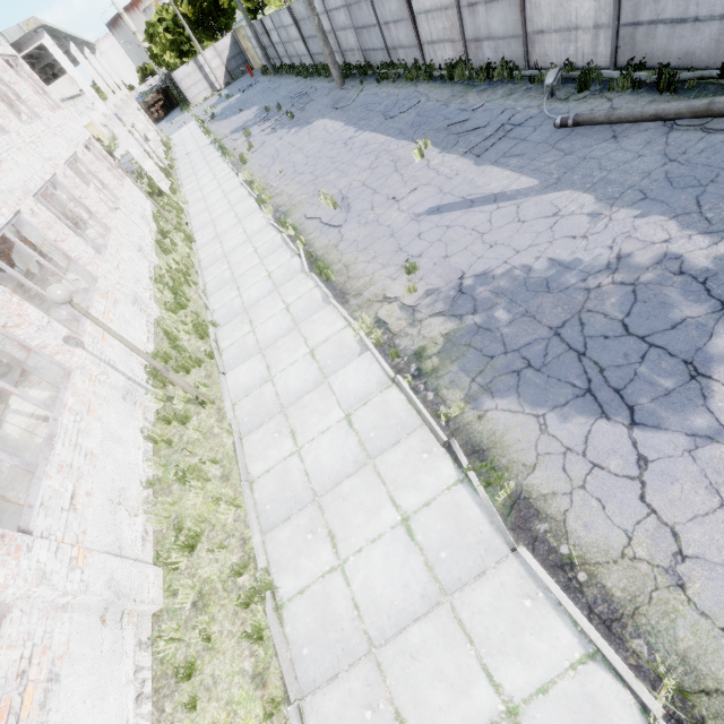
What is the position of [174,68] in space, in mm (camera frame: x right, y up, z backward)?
(-25278, 39635, -48875)

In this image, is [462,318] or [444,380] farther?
[462,318]

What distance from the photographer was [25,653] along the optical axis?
3875 mm

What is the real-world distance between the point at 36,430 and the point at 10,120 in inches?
399

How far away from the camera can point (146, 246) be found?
618 inches

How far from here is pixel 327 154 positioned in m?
14.5

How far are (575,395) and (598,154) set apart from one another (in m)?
5.94

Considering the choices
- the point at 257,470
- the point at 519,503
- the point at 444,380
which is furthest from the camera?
the point at 257,470

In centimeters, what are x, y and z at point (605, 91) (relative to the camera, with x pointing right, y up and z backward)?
(602, 669, -894)

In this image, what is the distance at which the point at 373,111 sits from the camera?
15.4 metres

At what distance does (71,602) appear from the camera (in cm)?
454

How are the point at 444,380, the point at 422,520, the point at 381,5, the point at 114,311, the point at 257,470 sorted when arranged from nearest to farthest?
the point at 422,520 < the point at 444,380 < the point at 257,470 < the point at 114,311 < the point at 381,5

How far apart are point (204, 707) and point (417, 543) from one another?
3246 mm

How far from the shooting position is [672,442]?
405 cm

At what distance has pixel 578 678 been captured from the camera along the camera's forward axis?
3281 mm

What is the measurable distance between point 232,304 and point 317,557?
7.45 meters

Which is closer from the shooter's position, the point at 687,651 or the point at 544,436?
the point at 687,651

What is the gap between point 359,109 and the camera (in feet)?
53.9

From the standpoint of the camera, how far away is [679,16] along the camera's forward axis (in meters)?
7.66

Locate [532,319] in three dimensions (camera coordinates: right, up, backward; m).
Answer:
(2.73, 0.68, -5.80)

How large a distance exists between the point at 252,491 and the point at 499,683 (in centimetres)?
415

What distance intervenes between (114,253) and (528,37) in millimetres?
14747

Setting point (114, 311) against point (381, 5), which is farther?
point (381, 5)
